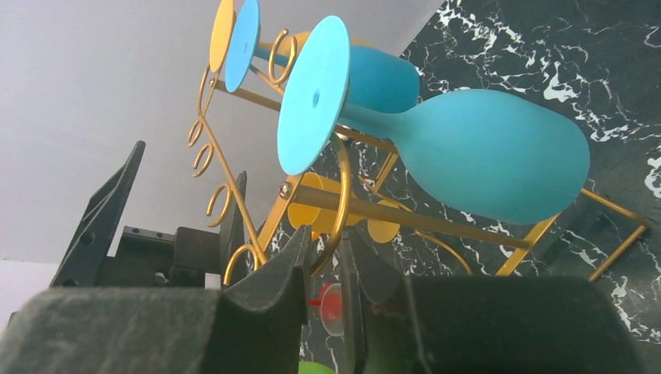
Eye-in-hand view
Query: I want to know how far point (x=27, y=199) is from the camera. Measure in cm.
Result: Estimated at 67.4 cm.
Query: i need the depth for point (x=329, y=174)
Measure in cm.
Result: Depth: 72.7 cm.
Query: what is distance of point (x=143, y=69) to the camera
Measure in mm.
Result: Close to 554 mm.
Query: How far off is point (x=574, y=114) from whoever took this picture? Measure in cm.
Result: Depth: 38.6 cm.
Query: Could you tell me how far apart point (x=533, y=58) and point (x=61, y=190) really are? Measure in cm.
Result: Approximately 86.7 cm.
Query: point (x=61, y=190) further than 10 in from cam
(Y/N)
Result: Y
